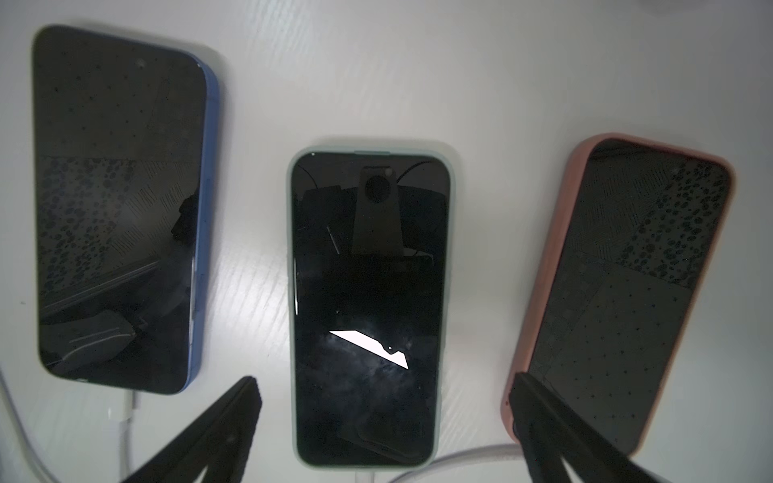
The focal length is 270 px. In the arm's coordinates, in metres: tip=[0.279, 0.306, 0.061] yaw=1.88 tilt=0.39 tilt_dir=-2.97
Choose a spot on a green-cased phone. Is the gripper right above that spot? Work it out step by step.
Green-cased phone: pixel (368, 309)
Going straight down, the gripper lands at: (380, 341)
Gap right in the image ~ -0.007 m
Gap up in the image ~ 0.016 m
Image right, in the arm's axes = (cos(yaw), sin(yaw)) = (cos(1.88), sin(1.88)) = (-0.304, 0.953)
Image up, in the arm's axes = (-sin(yaw), cos(yaw)) = (-0.953, -0.304)
Move = gap right * image right + gap up * image up = -0.007 * (-0.304, 0.953) + 0.016 * (-0.953, -0.304) = (-0.013, -0.012) m
Target = tip + move = (0.279, 0.306) + (-0.013, -0.012) = (0.266, 0.294) m
Distance to move = sqrt((-0.013)**2 + (-0.012)**2) = 0.018 m
Lined up (within 0.02 m)? 0.018 < 0.02, so yes
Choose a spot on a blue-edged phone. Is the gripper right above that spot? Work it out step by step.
Blue-edged phone: pixel (117, 209)
Going straight down, the gripper lands at: (380, 341)
Gap right in the image ~ -0.118 m
Gap up in the image ~ 0.059 m
Image right, in the arm's axes = (cos(yaw), sin(yaw)) = (cos(1.88), sin(1.88)) = (-0.304, 0.953)
Image up, in the arm's axes = (-sin(yaw), cos(yaw)) = (-0.953, -0.304)
Move = gap right * image right + gap up * image up = -0.118 * (-0.304, 0.953) + 0.059 * (-0.953, -0.304) = (-0.020, -0.130) m
Target = tip + move = (0.279, 0.306) + (-0.020, -0.130) = (0.259, 0.176) m
Distance to move = sqrt((-0.020)**2 + (-0.130)**2) = 0.132 m
Lined up (within 0.02 m)? 0.132 >= 0.02, so no
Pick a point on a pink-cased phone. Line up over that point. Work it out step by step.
Pink-cased phone: pixel (627, 292)
Going straight down, the gripper lands at: (380, 341)
Gap right in the image ~ 0.120 m
Gap up in the image ~ 0.024 m
Image right, in the arm's axes = (cos(yaw), sin(yaw)) = (cos(1.88), sin(1.88)) = (-0.304, 0.953)
Image up, in the arm's axes = (-sin(yaw), cos(yaw)) = (-0.953, -0.304)
Move = gap right * image right + gap up * image up = 0.120 * (-0.304, 0.953) + 0.024 * (-0.953, -0.304) = (-0.059, 0.107) m
Target = tip + move = (0.279, 0.306) + (-0.059, 0.107) = (0.220, 0.413) m
Distance to move = sqrt((-0.059)**2 + 0.107**2) = 0.122 m
Lined up before moving (within 0.02 m)? 0.122 >= 0.02, so no
